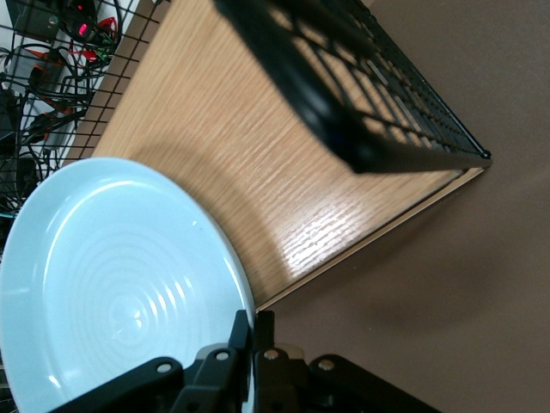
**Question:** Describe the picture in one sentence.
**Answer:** A black gripper is at a pale plate beside a wood-grain surface with a black wire mesh object on it, and there are tangled cables in the upper left corner.

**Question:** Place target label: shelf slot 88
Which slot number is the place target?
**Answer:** Slot 88

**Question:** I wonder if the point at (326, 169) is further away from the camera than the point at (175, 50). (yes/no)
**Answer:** No

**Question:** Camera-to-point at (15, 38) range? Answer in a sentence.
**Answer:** I'd estimate 60.3 cm.

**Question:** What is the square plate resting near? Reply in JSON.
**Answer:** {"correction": "The plate is round, not square.", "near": "a wood-grain surface"}

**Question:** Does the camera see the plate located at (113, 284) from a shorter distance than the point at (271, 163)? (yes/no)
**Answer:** No

